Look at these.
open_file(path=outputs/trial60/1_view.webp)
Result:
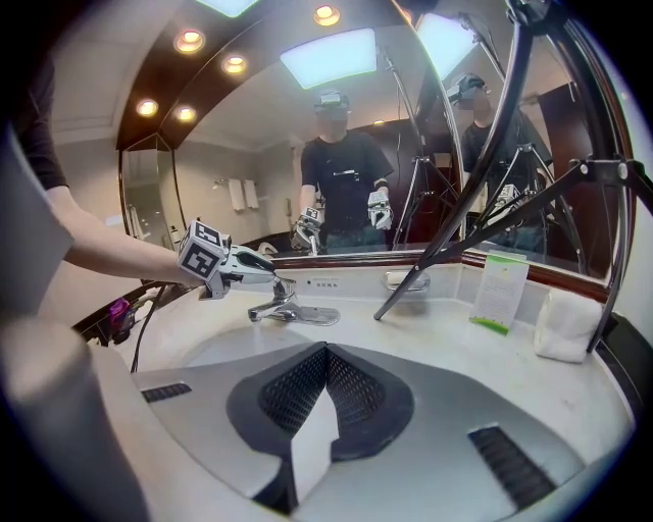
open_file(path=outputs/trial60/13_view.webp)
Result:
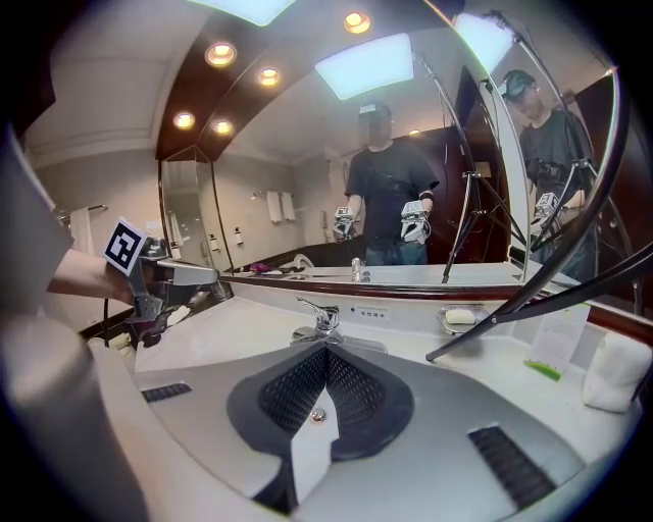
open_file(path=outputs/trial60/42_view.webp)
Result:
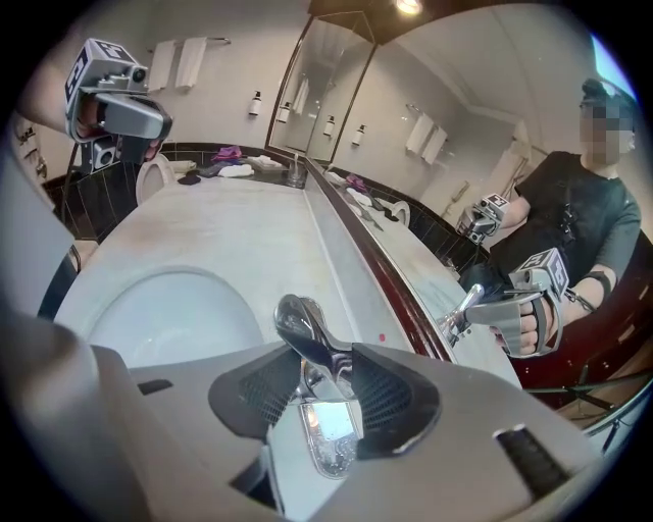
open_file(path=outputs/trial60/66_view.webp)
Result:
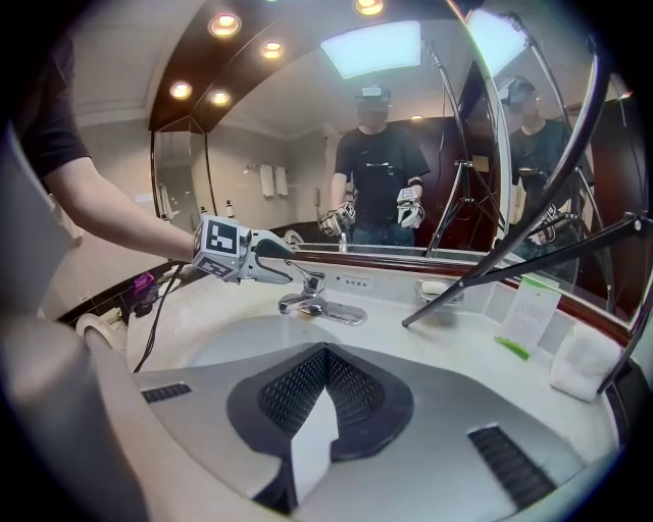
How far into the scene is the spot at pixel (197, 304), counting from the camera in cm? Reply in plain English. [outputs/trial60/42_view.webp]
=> The camera sees the spot at pixel (197, 304) at a depth of 19.7cm.
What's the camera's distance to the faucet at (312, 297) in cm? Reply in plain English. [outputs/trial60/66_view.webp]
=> The depth of the faucet at (312, 297) is 36.9cm.
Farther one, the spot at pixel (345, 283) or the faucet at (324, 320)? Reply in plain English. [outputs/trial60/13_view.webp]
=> From the camera's viewpoint, the farther of the spot at pixel (345, 283) and the faucet at (324, 320) is the spot at pixel (345, 283).
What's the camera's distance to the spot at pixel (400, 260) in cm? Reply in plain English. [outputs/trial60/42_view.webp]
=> The scene depth at the spot at pixel (400, 260) is 53.1cm.
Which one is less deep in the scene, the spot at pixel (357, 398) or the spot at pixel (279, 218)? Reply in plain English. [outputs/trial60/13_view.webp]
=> Of the two, the spot at pixel (357, 398) and the spot at pixel (279, 218), the one nearest the camera is the spot at pixel (357, 398).
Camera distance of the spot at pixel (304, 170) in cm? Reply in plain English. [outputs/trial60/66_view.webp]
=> Measured from the camera, the spot at pixel (304, 170) is 182.9cm away.
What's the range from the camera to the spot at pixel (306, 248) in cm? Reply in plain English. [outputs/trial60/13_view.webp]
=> The photo places the spot at pixel (306, 248) at a depth of 217.1cm.
